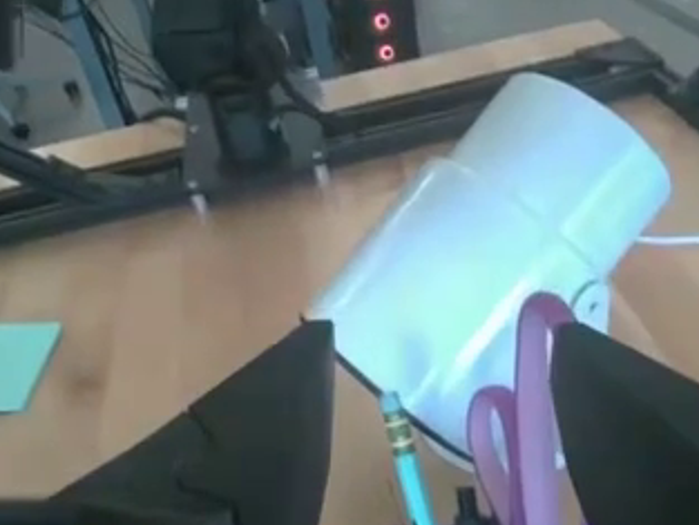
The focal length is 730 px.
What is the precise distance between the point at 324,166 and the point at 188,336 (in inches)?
7.93

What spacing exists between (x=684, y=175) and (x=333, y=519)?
14.26 inches

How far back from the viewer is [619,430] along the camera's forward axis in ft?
0.269

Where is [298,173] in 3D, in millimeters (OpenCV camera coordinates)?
(-43, -77, 621)

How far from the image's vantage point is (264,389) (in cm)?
8.0

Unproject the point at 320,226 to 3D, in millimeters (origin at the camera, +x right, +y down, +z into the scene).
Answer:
(-22, -28, 573)

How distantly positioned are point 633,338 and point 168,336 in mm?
301

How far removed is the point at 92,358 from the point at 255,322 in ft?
0.370

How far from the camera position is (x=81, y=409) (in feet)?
1.509

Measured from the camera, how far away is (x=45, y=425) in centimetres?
45.5

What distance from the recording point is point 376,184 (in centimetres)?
60.9

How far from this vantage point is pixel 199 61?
56.1 cm

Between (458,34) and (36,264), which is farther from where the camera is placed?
(458,34)

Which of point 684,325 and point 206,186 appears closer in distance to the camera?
point 684,325

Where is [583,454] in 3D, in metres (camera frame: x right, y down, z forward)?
(0.030, 0.025, 0.092)

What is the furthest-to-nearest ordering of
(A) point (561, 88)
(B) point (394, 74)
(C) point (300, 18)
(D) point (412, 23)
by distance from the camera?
(D) point (412, 23) > (C) point (300, 18) > (B) point (394, 74) > (A) point (561, 88)

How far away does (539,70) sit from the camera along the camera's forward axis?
0.671 metres

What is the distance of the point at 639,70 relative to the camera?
2.068 feet

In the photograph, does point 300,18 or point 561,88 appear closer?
point 561,88

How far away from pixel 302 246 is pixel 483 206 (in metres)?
0.275

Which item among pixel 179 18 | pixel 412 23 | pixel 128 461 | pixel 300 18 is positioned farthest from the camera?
pixel 412 23

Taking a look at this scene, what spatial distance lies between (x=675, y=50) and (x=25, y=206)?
2.282 m

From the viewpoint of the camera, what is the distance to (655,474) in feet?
0.244
